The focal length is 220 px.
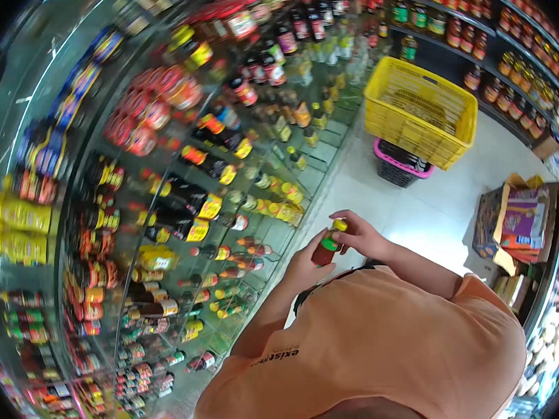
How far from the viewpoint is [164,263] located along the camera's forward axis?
659 millimetres

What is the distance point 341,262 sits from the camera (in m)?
1.581

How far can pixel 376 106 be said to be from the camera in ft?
2.757

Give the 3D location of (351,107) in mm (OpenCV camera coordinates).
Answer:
(514, -736, 1353)

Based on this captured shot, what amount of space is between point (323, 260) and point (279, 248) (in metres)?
0.874

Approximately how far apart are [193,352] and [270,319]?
1.814m

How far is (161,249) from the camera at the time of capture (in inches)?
27.70

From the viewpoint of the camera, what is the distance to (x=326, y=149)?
159.1 centimetres

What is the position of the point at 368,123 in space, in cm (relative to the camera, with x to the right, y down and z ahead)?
(47.5, -45.9, 101.0)

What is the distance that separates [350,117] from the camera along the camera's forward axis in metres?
1.417

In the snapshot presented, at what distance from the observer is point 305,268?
1.553 feet

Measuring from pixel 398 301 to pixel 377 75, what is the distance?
3.388ft

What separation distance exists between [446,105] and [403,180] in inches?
24.06

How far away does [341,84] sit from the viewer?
1.241 metres

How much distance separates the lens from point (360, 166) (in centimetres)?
163.5

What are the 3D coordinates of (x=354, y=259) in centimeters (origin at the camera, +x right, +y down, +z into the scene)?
(56.0, 37.8, 151.6)
